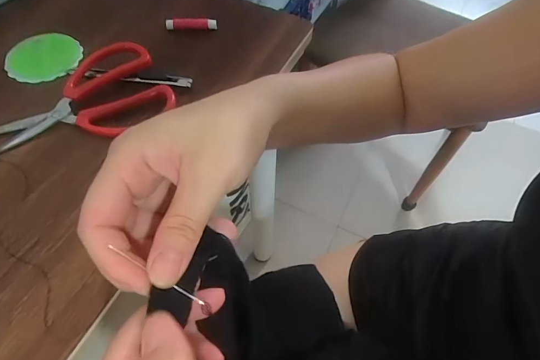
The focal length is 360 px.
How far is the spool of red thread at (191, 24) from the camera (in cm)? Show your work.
Edges: (165, 24), (217, 24)
Actual span ≈ 6.1 cm
Span in the image = 217 - 165 = 52 px
Depth = focal length × actual span / span in the image = 360 × 6.1 / 52 = 42.2 cm
